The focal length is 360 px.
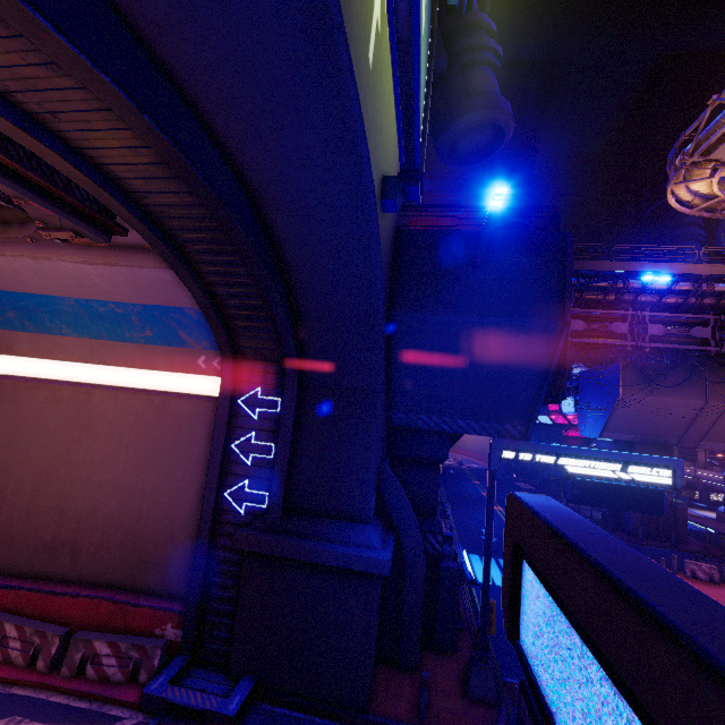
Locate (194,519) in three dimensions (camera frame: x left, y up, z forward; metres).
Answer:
(5.44, -5.07, 11.72)

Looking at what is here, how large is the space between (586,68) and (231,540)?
3330 inches

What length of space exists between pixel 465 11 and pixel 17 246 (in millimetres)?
14902

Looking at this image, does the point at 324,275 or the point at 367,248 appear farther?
the point at 324,275

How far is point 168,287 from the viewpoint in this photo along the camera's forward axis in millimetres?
10211

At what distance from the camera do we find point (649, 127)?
61.9m

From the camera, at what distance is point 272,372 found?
11.4m

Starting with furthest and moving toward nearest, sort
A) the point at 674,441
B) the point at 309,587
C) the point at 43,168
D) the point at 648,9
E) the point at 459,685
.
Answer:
the point at 648,9 > the point at 674,441 > the point at 459,685 > the point at 309,587 > the point at 43,168

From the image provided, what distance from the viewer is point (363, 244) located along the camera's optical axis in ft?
26.9

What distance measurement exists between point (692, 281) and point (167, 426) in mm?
31412

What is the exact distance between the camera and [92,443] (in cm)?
1230

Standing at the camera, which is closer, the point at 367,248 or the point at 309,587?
the point at 367,248

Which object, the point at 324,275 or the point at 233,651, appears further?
the point at 233,651

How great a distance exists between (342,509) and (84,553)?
8.81m

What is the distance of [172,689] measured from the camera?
9.17 m

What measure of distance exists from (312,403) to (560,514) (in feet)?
31.4

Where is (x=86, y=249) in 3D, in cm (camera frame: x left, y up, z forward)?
(748, 306, 984)

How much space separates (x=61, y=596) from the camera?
11.1m

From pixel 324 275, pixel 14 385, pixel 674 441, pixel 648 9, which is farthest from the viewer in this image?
pixel 648 9

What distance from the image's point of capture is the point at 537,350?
10727 millimetres

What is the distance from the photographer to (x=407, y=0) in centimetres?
438

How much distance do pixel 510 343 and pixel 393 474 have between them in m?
5.90

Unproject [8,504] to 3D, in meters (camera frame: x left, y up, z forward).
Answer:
(11.77, -4.73, 12.05)
